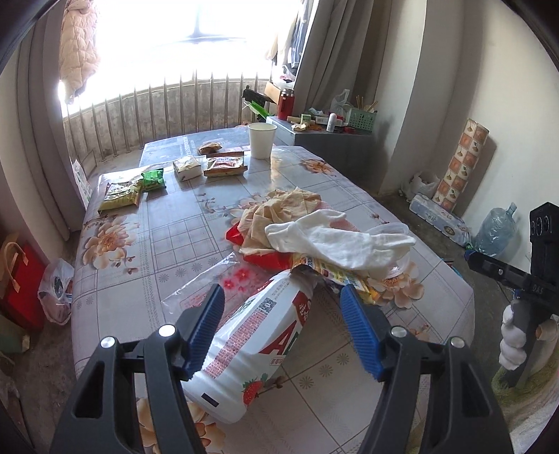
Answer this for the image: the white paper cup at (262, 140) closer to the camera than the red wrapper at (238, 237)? no
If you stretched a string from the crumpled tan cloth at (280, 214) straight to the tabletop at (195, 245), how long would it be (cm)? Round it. 14 cm
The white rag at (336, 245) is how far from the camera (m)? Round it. 0.25 m
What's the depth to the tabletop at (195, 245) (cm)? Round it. 31 cm
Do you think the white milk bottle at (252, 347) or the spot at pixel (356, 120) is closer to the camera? the white milk bottle at (252, 347)
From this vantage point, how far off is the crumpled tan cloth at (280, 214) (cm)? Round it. 30 cm
